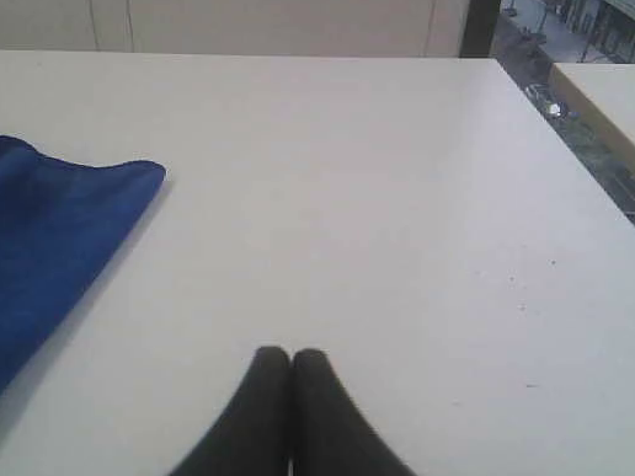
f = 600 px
(1) Report the depth value at the spot at pixel [145, 49].
Solution: 32.2 inches
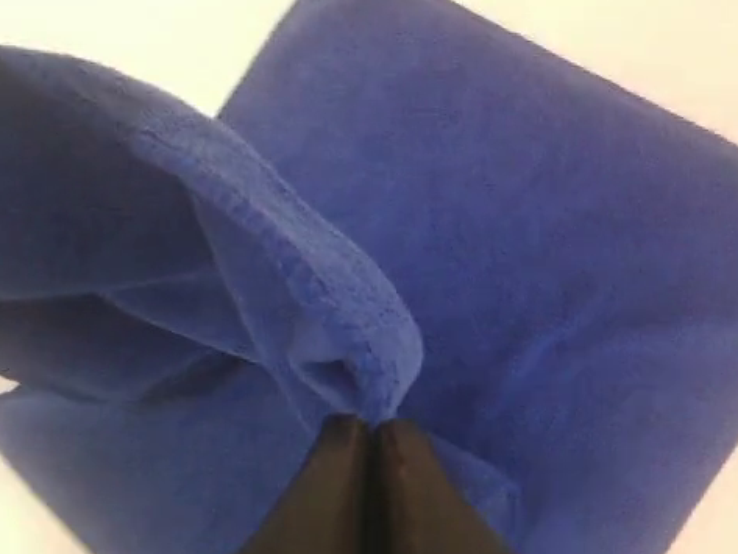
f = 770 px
(2) Report the depth value at the spot at pixel [105, 506].
Solution: 13.7 inches
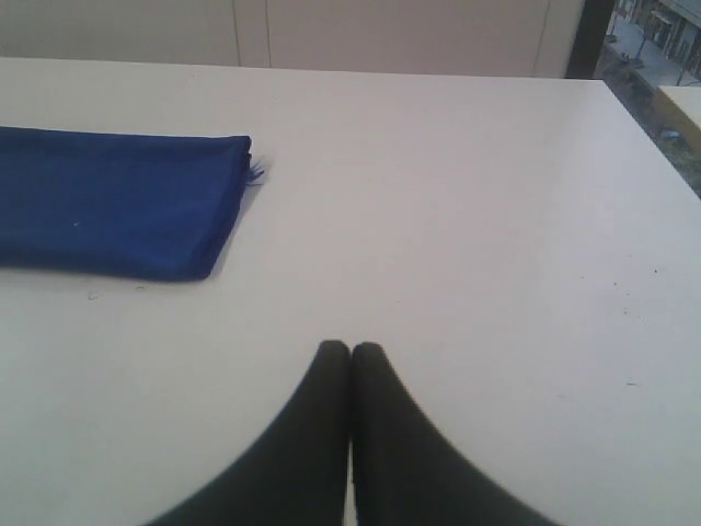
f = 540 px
(3) Report the depth value at the spot at pixel [562, 244].
Solution: 16.3 inches
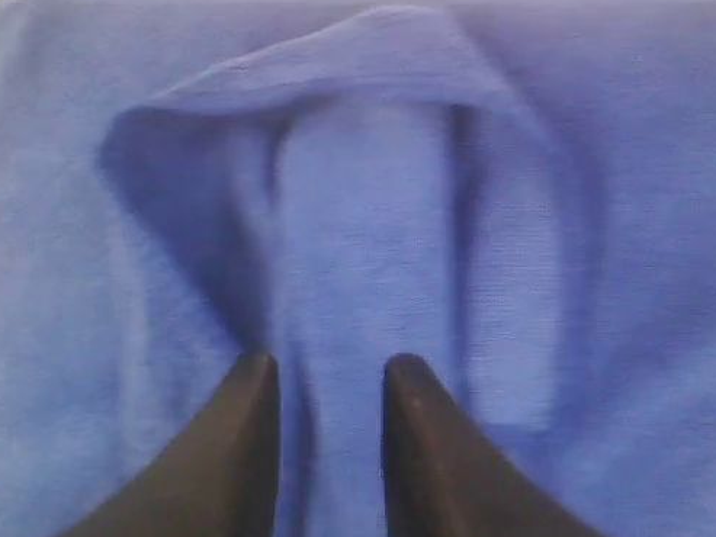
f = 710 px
(4) Report the depth value at the spot at pixel [177, 266].
Solution: 8.2 inches
